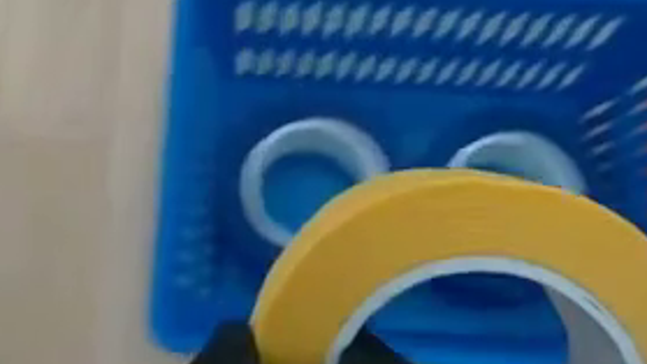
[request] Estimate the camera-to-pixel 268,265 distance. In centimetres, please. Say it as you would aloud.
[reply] twenty-five centimetres
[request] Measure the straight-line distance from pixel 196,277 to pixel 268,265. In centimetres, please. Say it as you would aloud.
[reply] four centimetres
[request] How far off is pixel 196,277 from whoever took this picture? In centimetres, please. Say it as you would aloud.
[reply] twenty-two centimetres
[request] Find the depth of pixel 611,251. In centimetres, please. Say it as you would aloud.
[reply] nine centimetres
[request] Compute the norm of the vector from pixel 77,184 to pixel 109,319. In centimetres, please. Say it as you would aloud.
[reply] five centimetres
